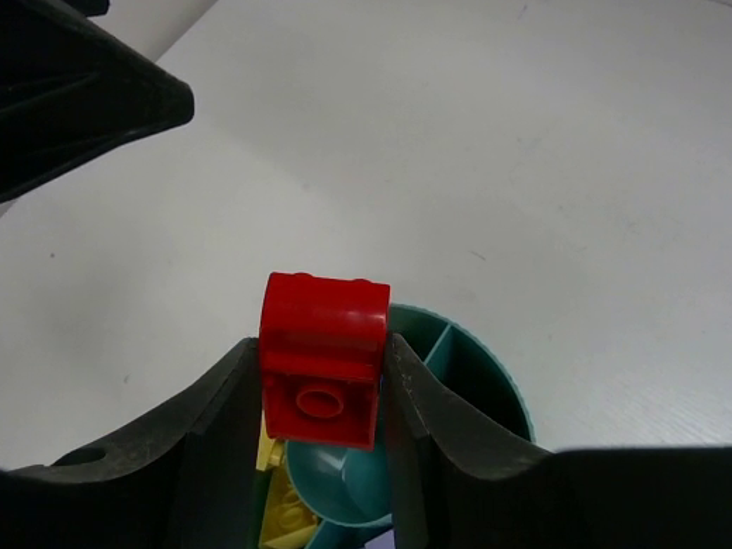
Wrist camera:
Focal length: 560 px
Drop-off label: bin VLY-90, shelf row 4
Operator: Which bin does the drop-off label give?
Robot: The label gives bin VLY-90.
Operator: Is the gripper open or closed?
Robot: It is closed on an object.
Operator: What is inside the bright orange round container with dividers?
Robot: The round container is teal, not orange.
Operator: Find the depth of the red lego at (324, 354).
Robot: Relative to the camera, the red lego at (324, 354) sits at a depth of 0.14 m.
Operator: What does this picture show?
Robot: A black gripper holds a red toy brick above a teal round container with dividers, with yellow bricks nearby on a pale surface.
